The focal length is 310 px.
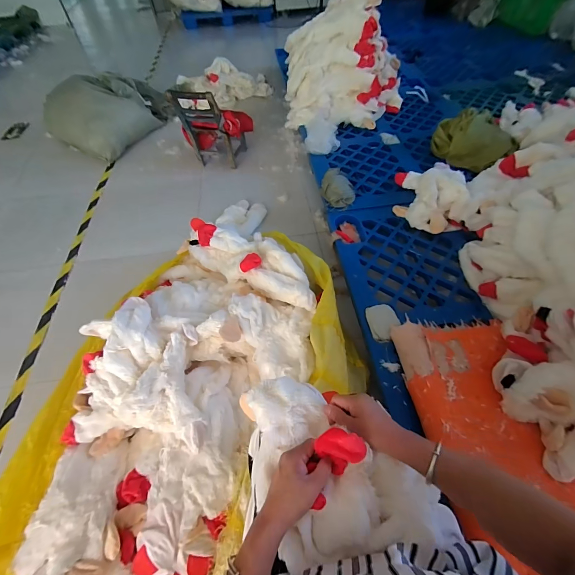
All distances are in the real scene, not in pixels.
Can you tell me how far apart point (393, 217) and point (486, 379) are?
2.461 feet

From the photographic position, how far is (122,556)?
2.312ft

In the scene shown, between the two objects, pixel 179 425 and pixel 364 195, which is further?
pixel 364 195

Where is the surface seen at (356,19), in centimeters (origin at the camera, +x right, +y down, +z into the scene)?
(40.9, -158.4, 180.6)

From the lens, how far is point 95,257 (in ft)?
4.795

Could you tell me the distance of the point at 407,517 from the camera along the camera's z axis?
0.448m

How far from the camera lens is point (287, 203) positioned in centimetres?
167.4

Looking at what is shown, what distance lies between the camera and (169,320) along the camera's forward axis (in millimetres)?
944

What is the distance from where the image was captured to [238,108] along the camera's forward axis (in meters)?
2.499

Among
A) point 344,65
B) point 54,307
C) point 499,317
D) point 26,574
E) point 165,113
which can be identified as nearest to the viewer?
point 26,574

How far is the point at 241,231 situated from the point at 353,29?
4.834ft

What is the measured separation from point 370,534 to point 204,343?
0.666 metres

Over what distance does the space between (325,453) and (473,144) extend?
5.488 ft

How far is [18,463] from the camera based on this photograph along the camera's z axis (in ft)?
2.637

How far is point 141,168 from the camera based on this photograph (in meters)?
1.903

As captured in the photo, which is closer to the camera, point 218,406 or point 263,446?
point 263,446

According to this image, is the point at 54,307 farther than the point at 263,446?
Yes

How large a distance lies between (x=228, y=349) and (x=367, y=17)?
2.098 metres

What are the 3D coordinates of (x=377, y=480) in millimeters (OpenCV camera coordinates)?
(141, 303, 478)

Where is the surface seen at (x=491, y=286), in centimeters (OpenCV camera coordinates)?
(68.4, -0.3, 102.3)

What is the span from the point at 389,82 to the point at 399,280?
163.8 centimetres

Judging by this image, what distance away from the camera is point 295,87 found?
1987 millimetres

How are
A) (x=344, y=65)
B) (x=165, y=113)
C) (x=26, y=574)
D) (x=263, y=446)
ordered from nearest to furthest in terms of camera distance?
(x=263, y=446), (x=26, y=574), (x=344, y=65), (x=165, y=113)
